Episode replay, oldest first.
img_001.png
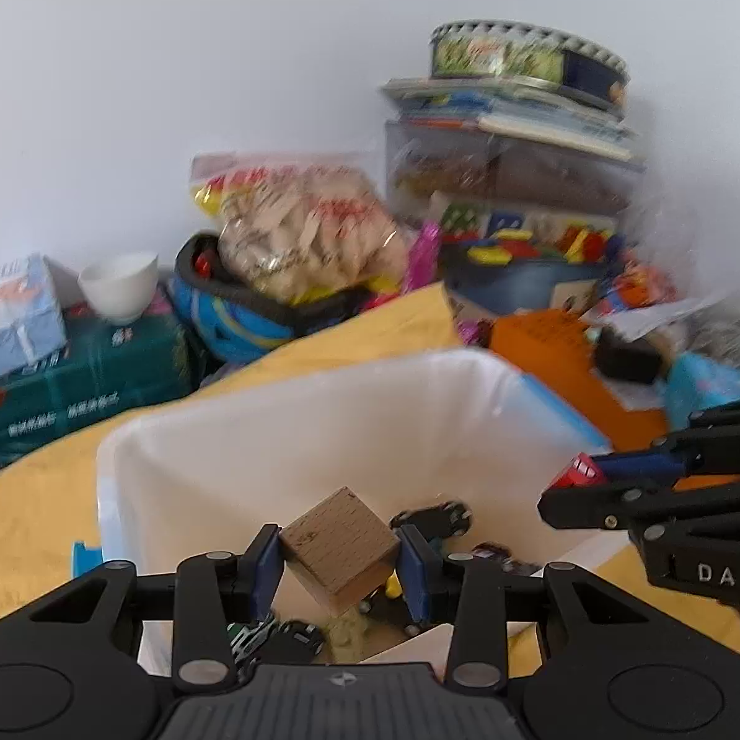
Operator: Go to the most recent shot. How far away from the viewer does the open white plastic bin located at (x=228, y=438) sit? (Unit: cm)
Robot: 27.5 centimetres
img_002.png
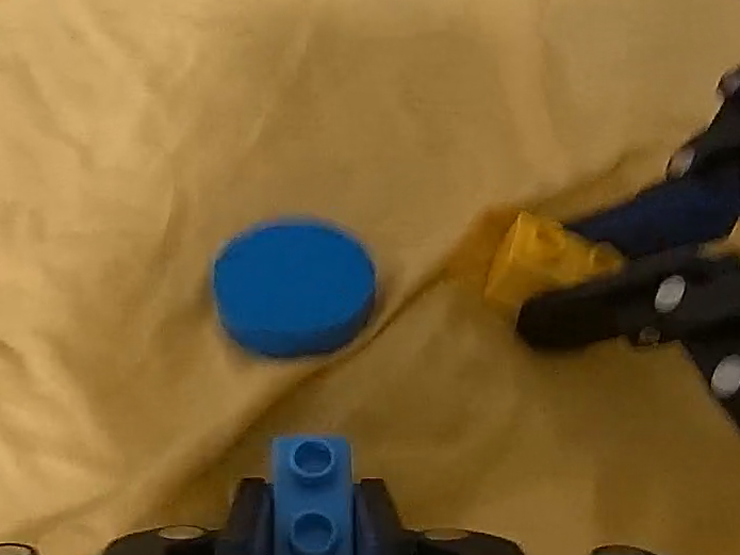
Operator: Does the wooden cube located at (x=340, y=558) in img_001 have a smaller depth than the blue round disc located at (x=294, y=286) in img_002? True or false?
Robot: true
